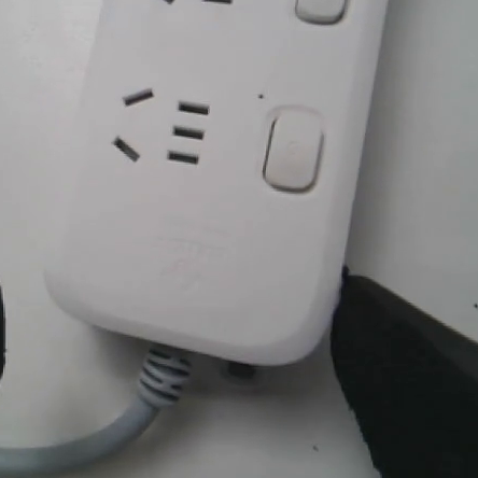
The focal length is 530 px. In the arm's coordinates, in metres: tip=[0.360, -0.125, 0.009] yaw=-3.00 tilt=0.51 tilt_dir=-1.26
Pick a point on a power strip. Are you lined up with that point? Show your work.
Power strip: at (223, 114)
Going straight down, the gripper lands at: (172, 336)
Offset right in the picture ≈ 0.012 m
Offset up in the picture ≈ 0.049 m
Picture right, in the arm's axes = (cos(yaw), sin(yaw)) = (cos(-3.00), sin(-3.00)) = (-0.990, -0.141)
Picture up, in the arm's axes = (-sin(yaw), cos(yaw)) = (0.141, -0.990)
Move = offset right × picture right + offset up × picture up = 0.012 × (-0.990, -0.141) + 0.049 × (0.141, -0.990) = (-0.005, -0.050) m
Goal = tip + move = (0.360, -0.125) + (-0.005, -0.050) = (0.355, -0.175) m
Length of the move = √((-0.005)² + (-0.050)²) = 0.050 m
Lined up (within 0.02 m)? 0.050 ≥ 0.02, so no
